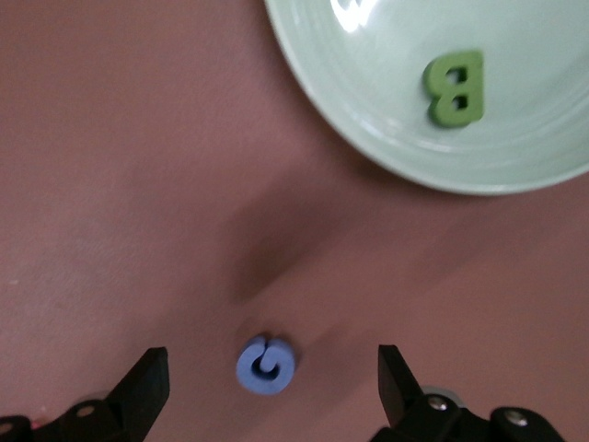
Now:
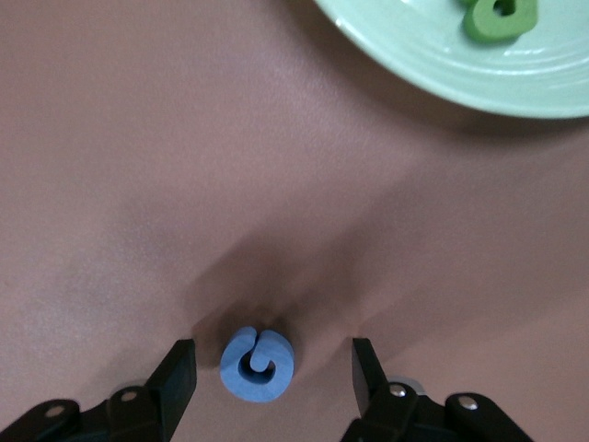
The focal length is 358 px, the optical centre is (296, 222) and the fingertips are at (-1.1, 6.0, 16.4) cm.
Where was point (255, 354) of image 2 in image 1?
[264, 358]
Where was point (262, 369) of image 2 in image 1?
[269, 370]
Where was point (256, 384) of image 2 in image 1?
[264, 381]
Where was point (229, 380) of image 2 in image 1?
[243, 378]
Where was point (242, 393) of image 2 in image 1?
[253, 388]
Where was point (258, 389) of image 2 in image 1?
[265, 385]
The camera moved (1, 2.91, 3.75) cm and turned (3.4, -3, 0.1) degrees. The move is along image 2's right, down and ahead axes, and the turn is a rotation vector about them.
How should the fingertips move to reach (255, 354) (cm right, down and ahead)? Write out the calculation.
Same point in image 1: (264, 358)
Lens distortion: small
Corrected for the turn = (264, 358) rotated by (-3.4, 3, -0.1) degrees = (283, 382)
Disparity in x = 283 − 255 = 28 px
Pixels from centre = 283 − 296 = -13 px
Depth = (focal length × move right − pixels from centre × move ahead) / disparity = (358 × 1 − (-13) × 3.75) / 28 = (358 − (-48.75)) / 28 = 406.75 / 28 = 14.5 cm
Right of the camera = (x − centre x) × depth / focal length = (255 − 296) × 14.5 / 358 = -1.7 cm
Down from the camera = (y − centre y) × depth / focal length = (354 − 222) × 14.5 / 358 = 5.3 cm
From the fingertips = (right, down, depth) − fingertips = (-1.7, 5.3, 14.5) − (-1.1, 6.0, 16.4) = (-0.6, -0.7, -1.9) cm
Would the fingertips close on that exact spot? yes
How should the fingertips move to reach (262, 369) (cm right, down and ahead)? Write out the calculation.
Same point in image 1: (269, 370)
Lens distortion: small
Corrected for the turn = (269, 370) rotated by (-3.4, 3, -0.1) degrees = (288, 395)
Disparity in x = 288 − 262 = 26 px
Pixels from centre = 288 − 296 = -8 px
Depth = (focal length × move right − pixels from centre × move ahead) / disparity = (358 × 1 − (-8) × 3.75) / 26 = (358 − (-30)) / 26 = 388 / 26 = 14.9 cm
Right of the camera = (x − centre x) × depth / focal length = (262 − 296) × 14.9 / 358 = -1.4 cm
Down from the camera = (y − centre y) × depth / focal length = (369 − 222) × 14.9 / 358 = 6.1 cm
From the fingertips = (right, down, depth) − fingertips = (-1.4, 6.1, 14.9) − (-1.1, 6.0, 16.4) = (-0.3, 0.1, -1.5) cm
Would the fingertips close on that exact spot? yes
